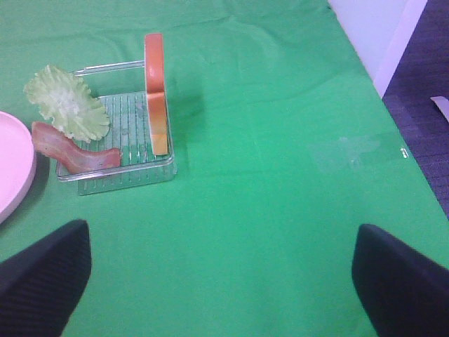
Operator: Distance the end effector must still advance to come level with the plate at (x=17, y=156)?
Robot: That'd be 32.1cm.
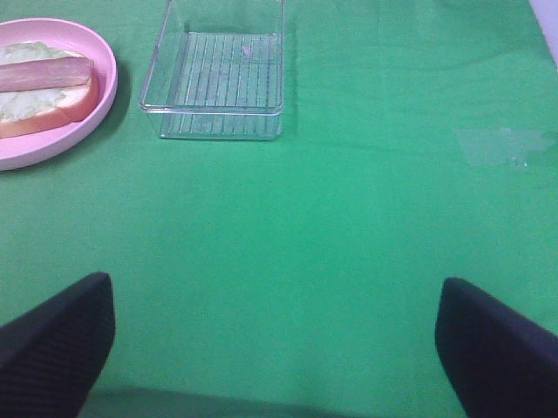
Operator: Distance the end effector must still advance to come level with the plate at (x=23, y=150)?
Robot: That'd be 30.7cm.
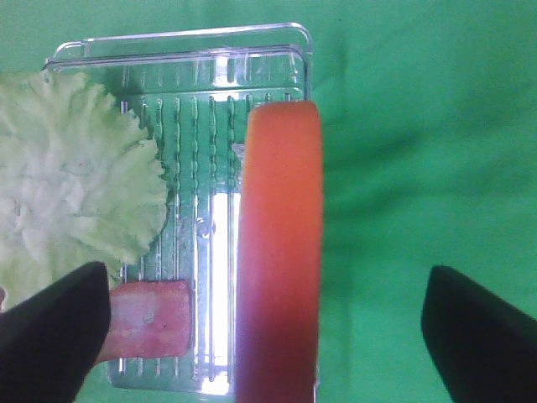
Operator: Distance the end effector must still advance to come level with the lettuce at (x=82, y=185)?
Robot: That'd be 10.3cm.
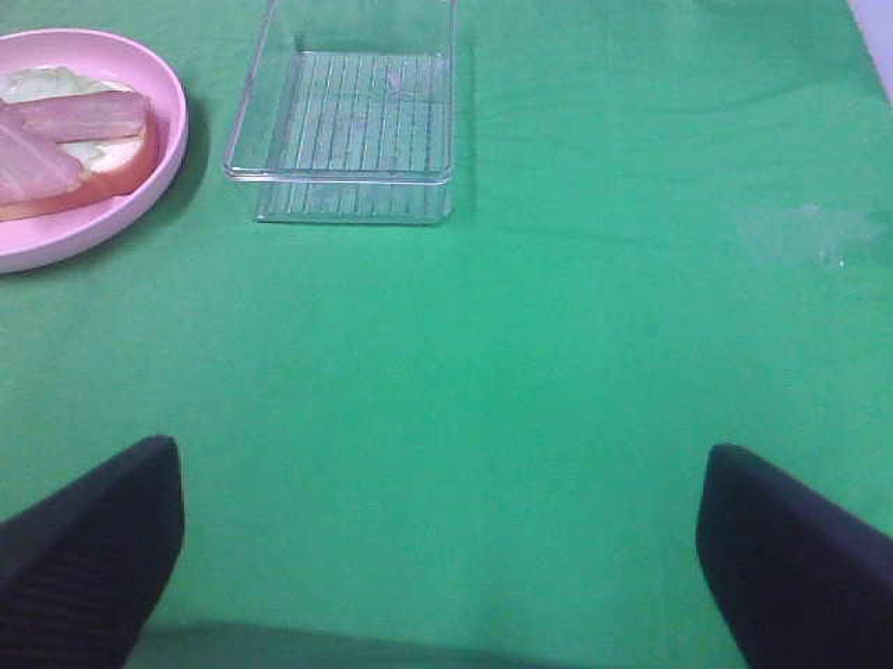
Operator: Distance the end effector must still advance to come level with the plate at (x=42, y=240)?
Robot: That'd be 30.4cm.
